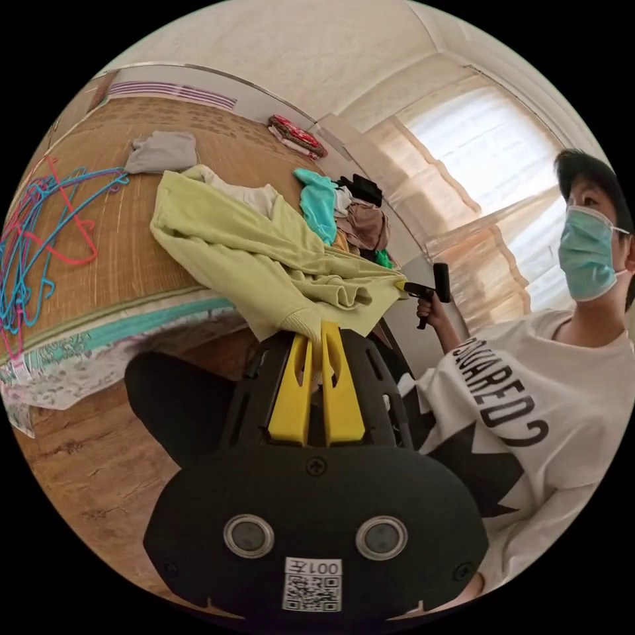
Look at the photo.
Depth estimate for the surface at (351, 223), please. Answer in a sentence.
The depth of the surface at (351, 223) is 804 millimeters.
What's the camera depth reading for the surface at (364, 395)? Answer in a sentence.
The surface at (364, 395) lies at roughly 74 millimeters from the camera.
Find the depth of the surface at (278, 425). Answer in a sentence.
The surface at (278, 425) appears at a camera distance of 63 millimeters.
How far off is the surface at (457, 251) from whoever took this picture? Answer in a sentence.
The camera is separated from the surface at (457, 251) by 1246 millimeters.
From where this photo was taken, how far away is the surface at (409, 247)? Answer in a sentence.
The z-distance from the camera to the surface at (409, 247) is 1423 millimeters.
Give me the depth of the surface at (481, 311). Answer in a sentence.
The camera is separated from the surface at (481, 311) by 1270 millimeters.
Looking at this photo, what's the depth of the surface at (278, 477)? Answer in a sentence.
The range from the camera to the surface at (278, 477) is 43 millimeters.
